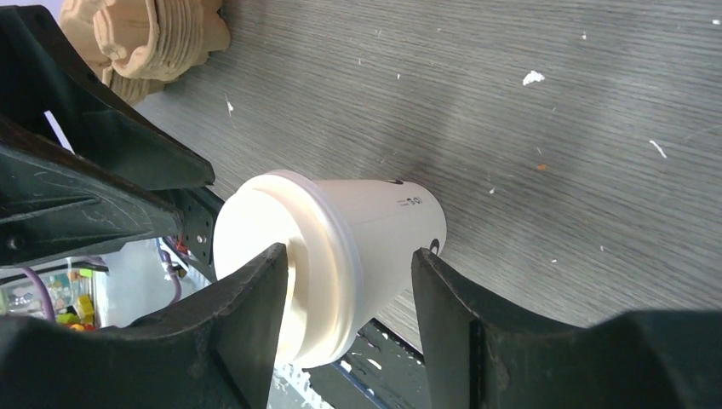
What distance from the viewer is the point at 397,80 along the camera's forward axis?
9.43 inches

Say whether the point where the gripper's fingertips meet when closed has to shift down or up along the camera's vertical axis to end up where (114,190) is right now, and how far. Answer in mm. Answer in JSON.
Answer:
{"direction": "up", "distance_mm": 26}

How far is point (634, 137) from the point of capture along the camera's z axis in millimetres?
166

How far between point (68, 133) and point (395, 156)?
0.626 ft

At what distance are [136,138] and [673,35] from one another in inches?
10.25

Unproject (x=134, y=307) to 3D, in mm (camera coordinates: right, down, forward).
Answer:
(-385, 169, 631)

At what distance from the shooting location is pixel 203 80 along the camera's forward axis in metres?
0.388

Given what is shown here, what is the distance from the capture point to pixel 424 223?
0.208 m

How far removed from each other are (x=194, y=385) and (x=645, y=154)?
19.6 cm

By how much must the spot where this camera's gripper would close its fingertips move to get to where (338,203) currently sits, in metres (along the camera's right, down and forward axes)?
(-0.005, -0.021, 0.012)

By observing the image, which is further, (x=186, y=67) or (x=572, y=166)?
(x=186, y=67)

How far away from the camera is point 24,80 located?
0.183 metres

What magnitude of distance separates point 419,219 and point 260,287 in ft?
0.386

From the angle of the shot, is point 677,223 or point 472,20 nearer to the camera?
point 677,223

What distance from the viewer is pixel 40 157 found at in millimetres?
146

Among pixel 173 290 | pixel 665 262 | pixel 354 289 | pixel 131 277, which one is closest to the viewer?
pixel 354 289

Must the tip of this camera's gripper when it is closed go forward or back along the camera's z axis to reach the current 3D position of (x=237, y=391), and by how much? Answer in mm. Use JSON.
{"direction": "back", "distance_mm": 62}

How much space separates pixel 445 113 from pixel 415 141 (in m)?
0.026

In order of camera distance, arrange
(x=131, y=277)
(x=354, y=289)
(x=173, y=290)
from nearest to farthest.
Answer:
(x=354, y=289) → (x=173, y=290) → (x=131, y=277)

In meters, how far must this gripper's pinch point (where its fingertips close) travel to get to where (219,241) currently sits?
0.068

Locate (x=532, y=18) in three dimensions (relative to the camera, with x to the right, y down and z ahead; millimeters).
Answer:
(89, -96, 184)

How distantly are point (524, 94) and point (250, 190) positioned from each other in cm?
14.8

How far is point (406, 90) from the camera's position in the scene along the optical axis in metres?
0.236

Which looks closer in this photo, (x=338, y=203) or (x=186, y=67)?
(x=338, y=203)

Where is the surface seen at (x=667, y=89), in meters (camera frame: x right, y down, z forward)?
(0.133, -0.051, 0.156)

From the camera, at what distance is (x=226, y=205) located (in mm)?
169

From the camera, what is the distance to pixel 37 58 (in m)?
0.181
